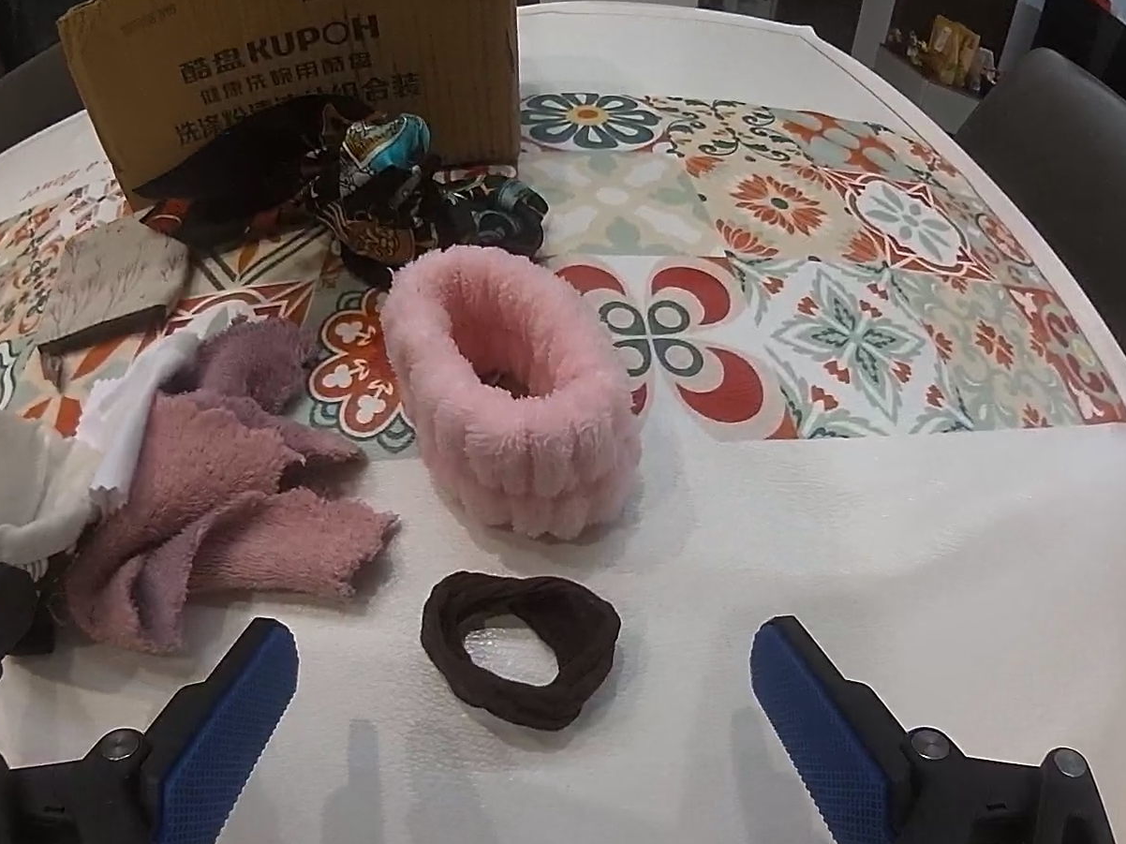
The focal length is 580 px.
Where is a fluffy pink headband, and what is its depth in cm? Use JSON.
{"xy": [515, 402], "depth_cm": 13.1}
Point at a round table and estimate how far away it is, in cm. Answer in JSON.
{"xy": [937, 561], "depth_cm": 15.5}
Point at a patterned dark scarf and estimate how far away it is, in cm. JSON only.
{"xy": [384, 196], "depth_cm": 18.2}
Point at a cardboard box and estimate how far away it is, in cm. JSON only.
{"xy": [318, 37], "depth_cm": 20.0}
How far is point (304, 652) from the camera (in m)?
0.150
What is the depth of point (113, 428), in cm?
15.4
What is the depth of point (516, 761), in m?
0.134
